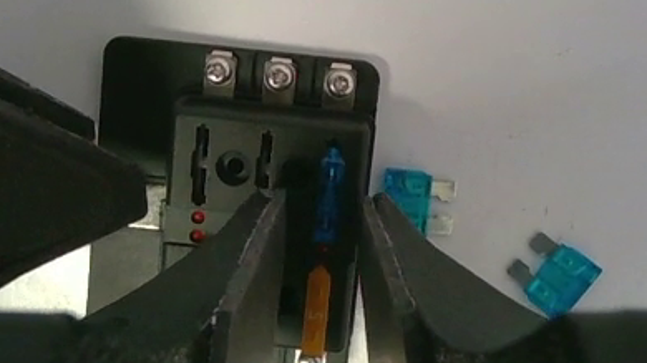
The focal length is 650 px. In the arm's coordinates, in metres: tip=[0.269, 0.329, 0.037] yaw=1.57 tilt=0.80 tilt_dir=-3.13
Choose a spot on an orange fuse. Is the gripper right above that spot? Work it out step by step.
Orange fuse: at (317, 305)
Where the gripper would land: (308, 205)
Offset right in the image ≈ 0.003 m
Offset up in the image ≈ -0.022 m
Image right, in the arm's axes = (cos(yaw), sin(yaw)) = (cos(1.57), sin(1.57)) = (0.001, 1.000)
Image up, in the arm's axes = (-sin(yaw), cos(yaw)) = (-1.000, 0.001)
Move = offset right × image right + offset up × image up = 0.003 × (0.001, 1.000) + (-0.022) × (-1.000, 0.001) = (0.022, 0.003) m
Goal = tip + move = (0.269, 0.329) + (0.022, 0.003) = (0.291, 0.332) m
Length of the move = √(0.022² + 0.003²) = 0.022 m
Lined up (within 0.02 m)? 0.022 ≥ 0.02, so no
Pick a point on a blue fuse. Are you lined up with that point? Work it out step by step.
Blue fuse: at (329, 189)
Where the gripper would land: (308, 205)
Offset right in the image ≈ 0.005 m
Offset up in the image ≈ 0.004 m
Image right, in the arm's axes = (cos(yaw), sin(yaw)) = (cos(1.57), sin(1.57)) = (0.001, 1.000)
Image up, in the arm's axes = (-sin(yaw), cos(yaw)) = (-1.000, 0.001)
Move = offset right × image right + offset up × image up = 0.005 × (0.001, 1.000) + 0.004 × (-1.000, 0.001) = (-0.004, 0.005) m
Goal = tip + move = (0.269, 0.329) + (-0.004, 0.005) = (0.265, 0.334) m
Length of the move = √((-0.004)² + 0.005²) = 0.006 m
Lined up (within 0.02 m)? 0.006 < 0.02, so yes
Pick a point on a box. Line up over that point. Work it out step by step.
Box: at (226, 159)
Where the gripper would land: (308, 205)
Offset right in the image ≈ -0.018 m
Offset up in the image ≈ 0.011 m
Image right, in the arm's axes = (cos(yaw), sin(yaw)) = (cos(1.57), sin(1.57)) = (0.001, 1.000)
Image up, in the arm's axes = (-sin(yaw), cos(yaw)) = (-1.000, 0.001)
Move = offset right × image right + offset up × image up = -0.018 × (0.001, 1.000) + 0.011 × (-1.000, 0.001) = (-0.011, -0.018) m
Goal = tip + move = (0.269, 0.329) + (-0.011, -0.018) = (0.258, 0.311) m
Length of the move = √((-0.011)² + (-0.018)²) = 0.021 m
Lined up before the move (within 0.02 m)? 0.021 ≥ 0.02, so no
